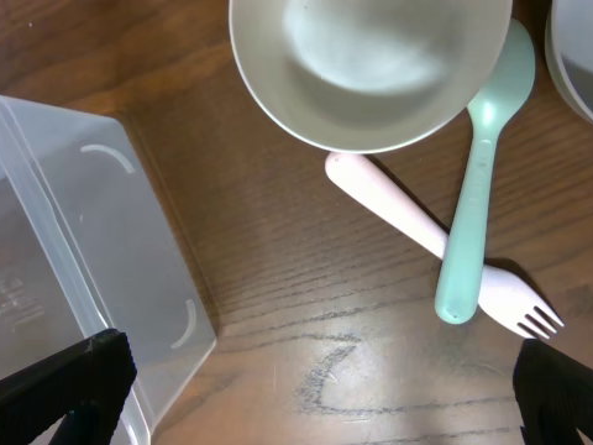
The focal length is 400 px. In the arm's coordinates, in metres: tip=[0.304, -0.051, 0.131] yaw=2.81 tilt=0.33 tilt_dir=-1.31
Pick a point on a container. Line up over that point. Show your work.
Container: pixel (56, 266)
Going straight down, the gripper lands at: (365, 243)
Offset right in the picture ≈ -0.108 m
Offset up in the picture ≈ 0.008 m (as if seen from straight overhead; perspective puts the point's pixel below the landing spot)
Picture right, in the arm's axes = (cos(yaw), sin(yaw)) = (cos(2.81), sin(2.81)) = (-0.946, 0.326)
Picture up, in the arm's axes = (-sin(yaw), cos(yaw)) = (-0.326, -0.946)
Move = offset right · picture right + offset up · picture up = -0.108 · (-0.946, 0.326) + 0.008 · (-0.326, -0.946) = (0.100, -0.043) m
Goal = tip + move = (0.304, -0.051) + (0.100, -0.043) = (0.404, -0.094) m
Length of the move = √(0.100² + (-0.043)²) = 0.109 m
Lined up before the move (within 0.02 m)? 0.109 ≥ 0.02, so no
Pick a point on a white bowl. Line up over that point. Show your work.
White bowl: pixel (366, 69)
Going straight down, the gripper lands at: (365, 243)
Offset right in the picture ≈ -0.001 m
Offset up in the picture ≈ 0.096 m
Picture right, in the arm's axes = (cos(yaw), sin(yaw)) = (cos(2.81), sin(2.81)) = (-0.946, 0.326)
Picture up, in the arm's axes = (-sin(yaw), cos(yaw)) = (-0.326, -0.946)
Move = offset right · picture right + offset up · picture up = -0.001 · (-0.946, 0.326) + 0.096 · (-0.326, -0.946) = (-0.030, -0.091) m
Goal = tip + move = (0.304, -0.051) + (-0.030, -0.091) = (0.274, -0.142) m
Length of the move = √((-0.030)² + (-0.091)²) = 0.096 m
Lined up before the move (within 0.02 m)? 0.096 ≥ 0.02, so no
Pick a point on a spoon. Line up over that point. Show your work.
Spoon: pixel (500, 98)
Going straight down, the gripper lands at: (365, 243)
Offset right in the picture ≈ 0.066 m
Offset up in the picture ≈ 0.078 m
Picture right, in the arm's axes = (cos(yaw), sin(yaw)) = (cos(2.81), sin(2.81)) = (-0.946, 0.326)
Picture up, in the arm's axes = (-sin(yaw), cos(yaw)) = (-0.326, -0.946)
Move = offset right · picture right + offset up · picture up = 0.066 · (-0.946, 0.326) + 0.078 · (-0.326, -0.946) = (-0.088, -0.052) m
Goal = tip + move = (0.304, -0.051) + (-0.088, -0.052) = (0.216, -0.103) m
Length of the move = √((-0.088)² + (-0.052)²) = 0.102 m
Lined up before the move (within 0.02 m)? 0.102 ≥ 0.02, so no
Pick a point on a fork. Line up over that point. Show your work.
Fork: pixel (512, 303)
Going straight down, the gripper lands at: (365, 243)
Offset right in the picture ≈ 0.080 m
Offset up in the picture ≈ -0.029 m
Picture right, in the arm's axes = (cos(yaw), sin(yaw)) = (cos(2.81), sin(2.81)) = (-0.946, 0.326)
Picture up, in the arm's axes = (-sin(yaw), cos(yaw)) = (-0.326, -0.946)
Move = offset right · picture right + offset up · picture up = 0.080 · (-0.946, 0.326) + (-0.029) · (-0.326, -0.946) = (-0.066, 0.054) m
Goal = tip + move = (0.304, -0.051) + (-0.066, 0.054) = (0.238, 0.003) m
Length of the move = √((-0.066)² + 0.054²) = 0.085 m
Lined up before the move (within 0.02 m)? 0.085 ≥ 0.02, so no
